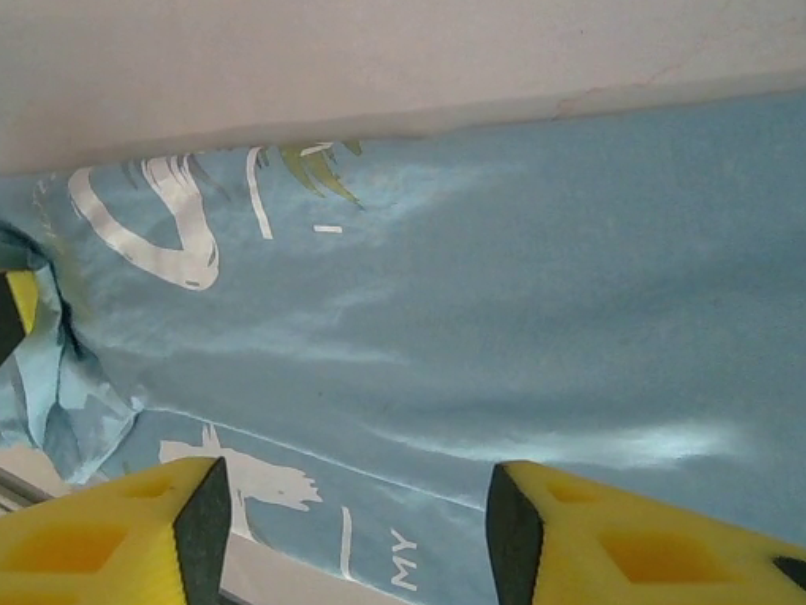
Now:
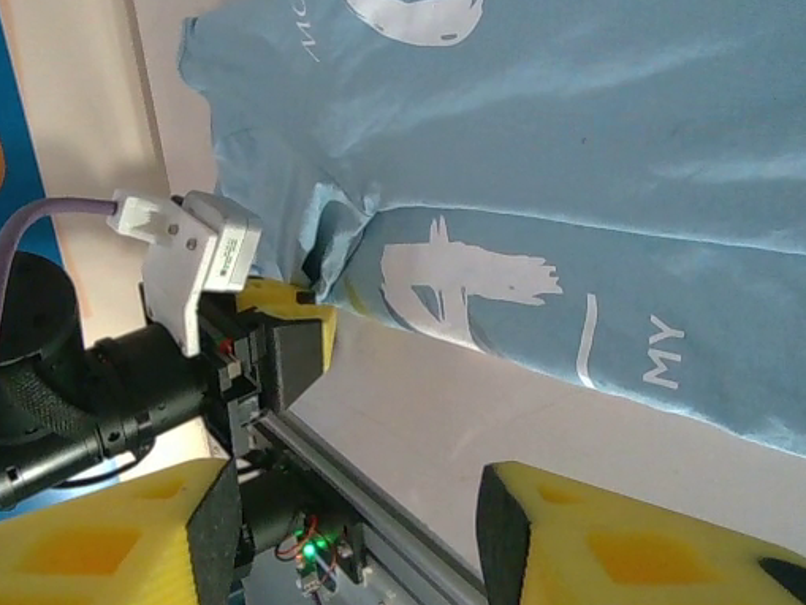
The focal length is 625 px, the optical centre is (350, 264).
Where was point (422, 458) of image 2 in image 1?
hidden
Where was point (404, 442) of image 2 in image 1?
hidden
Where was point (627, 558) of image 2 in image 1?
on the gripper
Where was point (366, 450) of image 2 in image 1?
hidden
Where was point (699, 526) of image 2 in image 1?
on the gripper
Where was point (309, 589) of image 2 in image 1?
out of view
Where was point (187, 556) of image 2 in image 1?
on the gripper
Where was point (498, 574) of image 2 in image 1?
on the gripper
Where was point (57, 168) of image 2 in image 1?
out of view
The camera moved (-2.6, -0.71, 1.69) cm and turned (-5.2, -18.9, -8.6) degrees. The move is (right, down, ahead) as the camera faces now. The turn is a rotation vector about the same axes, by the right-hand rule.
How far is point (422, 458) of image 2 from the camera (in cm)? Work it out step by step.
Match in image 1: hidden, so can't triangulate
Estimated depth ≈ 38.0 cm
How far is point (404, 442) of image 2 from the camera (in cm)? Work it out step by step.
Match in image 1: hidden, so can't triangulate
Estimated depth ≈ 39.5 cm
